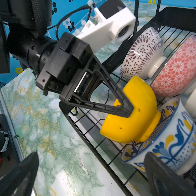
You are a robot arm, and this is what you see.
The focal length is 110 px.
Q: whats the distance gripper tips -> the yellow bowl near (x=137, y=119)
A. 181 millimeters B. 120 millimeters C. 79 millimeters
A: C. 79 millimeters
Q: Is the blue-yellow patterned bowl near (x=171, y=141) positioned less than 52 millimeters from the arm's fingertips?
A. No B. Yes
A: A. No
